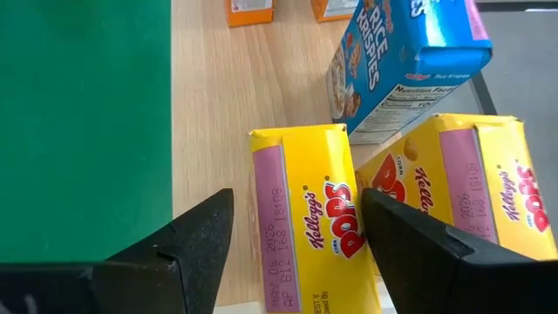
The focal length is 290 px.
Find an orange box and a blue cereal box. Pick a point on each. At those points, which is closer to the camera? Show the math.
Orange box: pixel (250, 13), depth ~ 25.4 cm
Blue cereal box: pixel (415, 47), depth ~ 13.1 cm
Depths: 13.1 < 25.4
Answer: blue cereal box
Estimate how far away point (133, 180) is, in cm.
35.9
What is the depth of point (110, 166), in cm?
36.1
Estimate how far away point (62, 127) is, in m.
0.37
